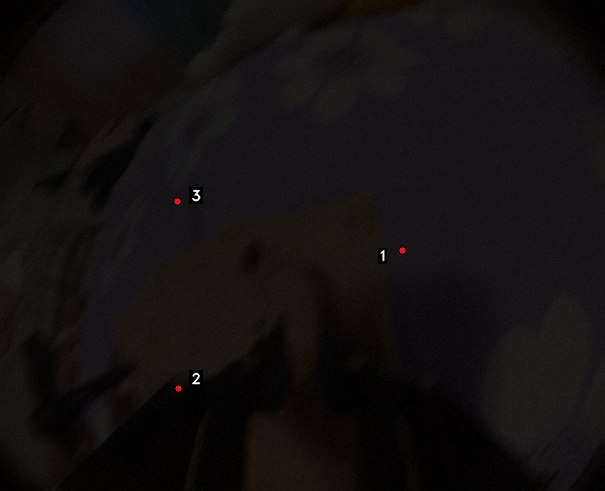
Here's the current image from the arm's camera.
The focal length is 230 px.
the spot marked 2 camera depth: 0.06 metres
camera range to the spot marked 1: 0.14 metres
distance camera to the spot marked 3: 0.32 metres
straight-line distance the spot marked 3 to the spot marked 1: 0.33 metres
